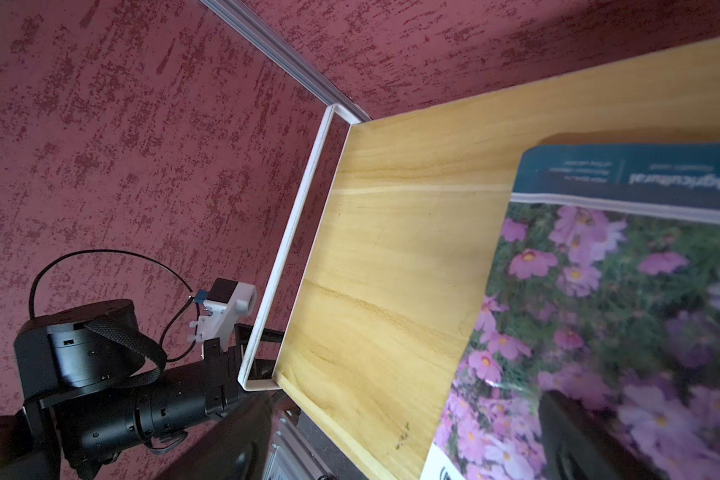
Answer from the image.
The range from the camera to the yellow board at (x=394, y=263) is 7 inches.
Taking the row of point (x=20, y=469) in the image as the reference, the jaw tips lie above it.
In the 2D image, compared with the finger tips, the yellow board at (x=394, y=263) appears higher.
